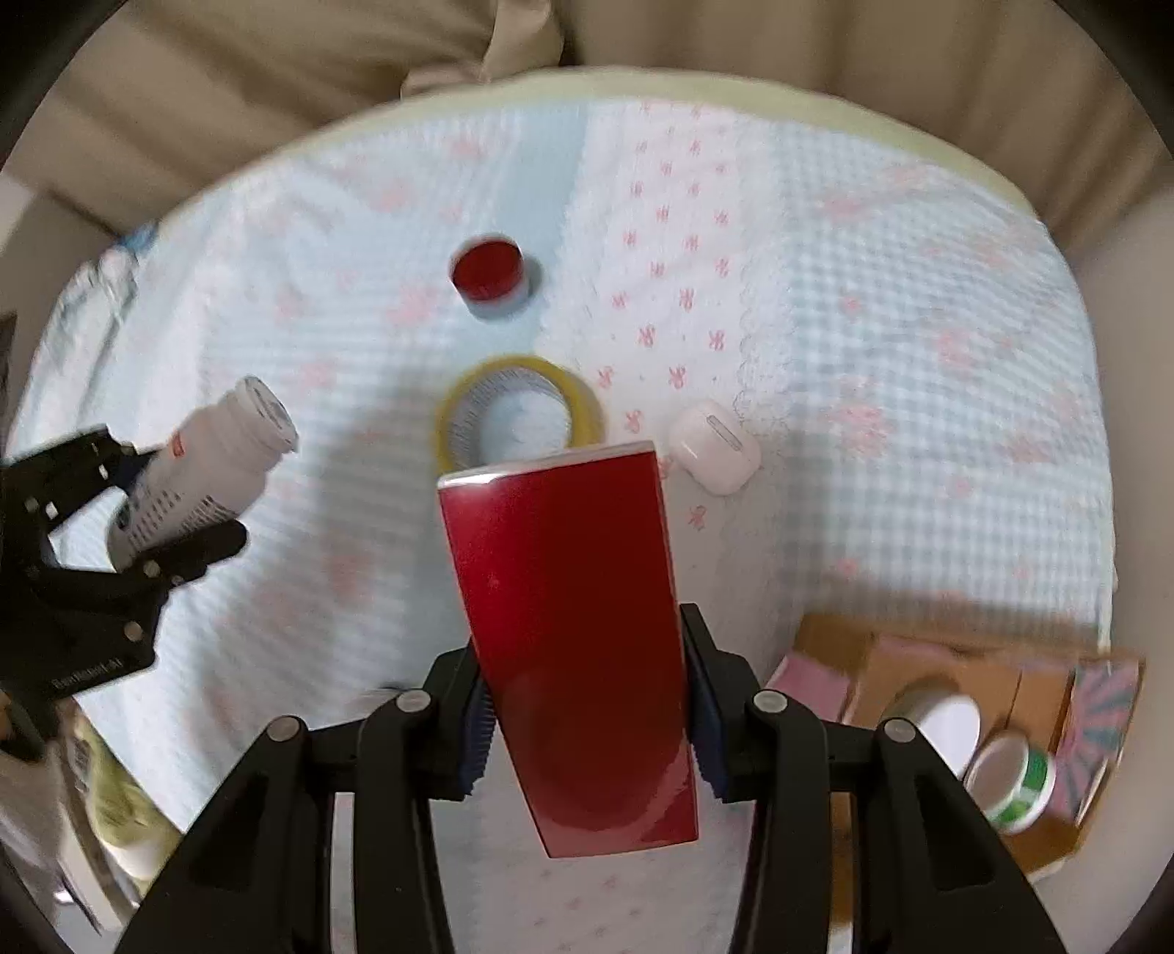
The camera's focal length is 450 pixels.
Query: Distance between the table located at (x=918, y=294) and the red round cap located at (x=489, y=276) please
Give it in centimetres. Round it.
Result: ~34cm
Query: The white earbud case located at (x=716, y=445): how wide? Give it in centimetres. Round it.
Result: It measures about 6cm.
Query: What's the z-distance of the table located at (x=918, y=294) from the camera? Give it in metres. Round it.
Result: Its depth is about 0.27m.
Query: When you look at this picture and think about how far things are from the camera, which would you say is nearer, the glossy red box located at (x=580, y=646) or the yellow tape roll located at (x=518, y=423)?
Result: Pretty sure it's the glossy red box.
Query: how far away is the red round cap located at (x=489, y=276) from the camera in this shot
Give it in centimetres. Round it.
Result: 28cm from the camera.
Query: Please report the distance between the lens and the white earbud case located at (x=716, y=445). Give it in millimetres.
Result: The depth is 273mm.
